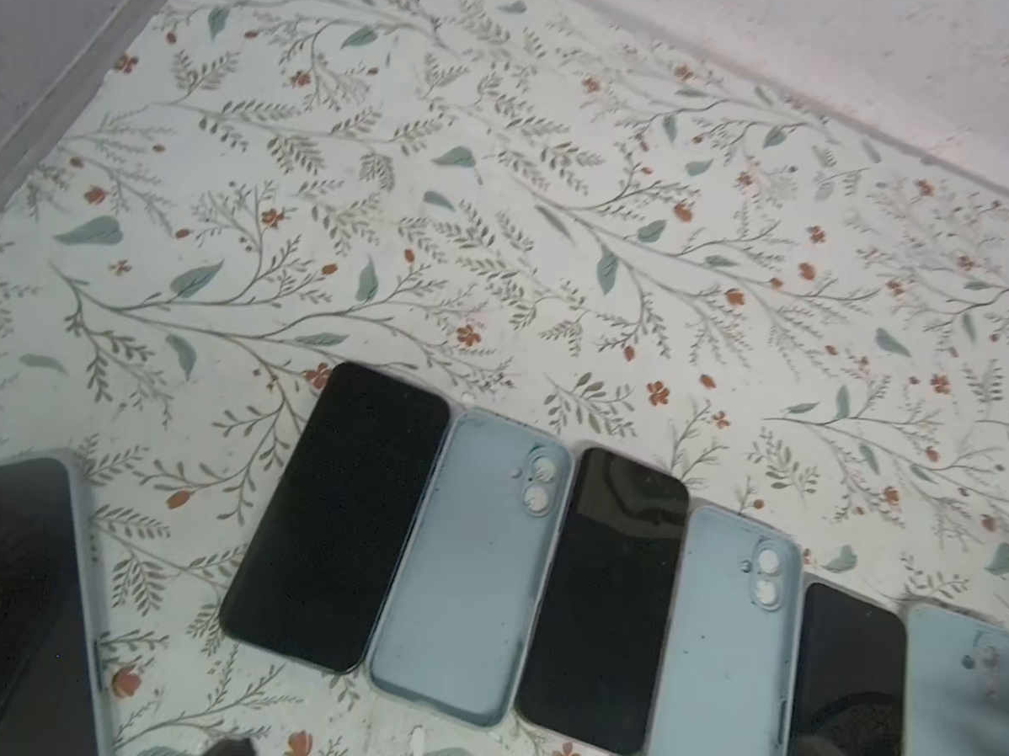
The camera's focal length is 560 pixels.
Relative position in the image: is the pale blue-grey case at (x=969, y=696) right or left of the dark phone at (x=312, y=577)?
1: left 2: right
2
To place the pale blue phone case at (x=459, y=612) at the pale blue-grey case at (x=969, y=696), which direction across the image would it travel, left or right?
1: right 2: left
1
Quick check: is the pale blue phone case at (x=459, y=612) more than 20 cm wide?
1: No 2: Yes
1
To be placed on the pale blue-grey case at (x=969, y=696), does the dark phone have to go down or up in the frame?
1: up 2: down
2
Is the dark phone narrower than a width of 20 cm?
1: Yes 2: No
1
